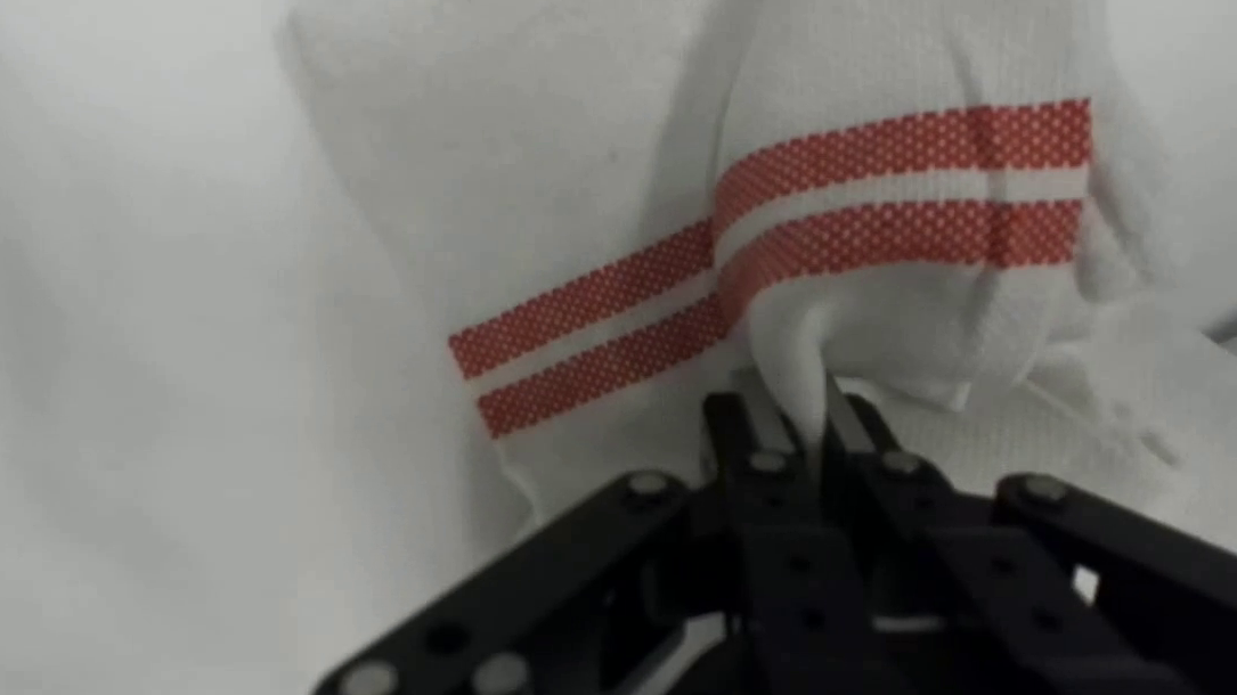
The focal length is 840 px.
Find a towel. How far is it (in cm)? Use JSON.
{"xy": [724, 147], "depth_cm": 17.3}
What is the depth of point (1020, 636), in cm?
8.8
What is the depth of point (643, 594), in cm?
11.9
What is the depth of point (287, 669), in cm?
20.9
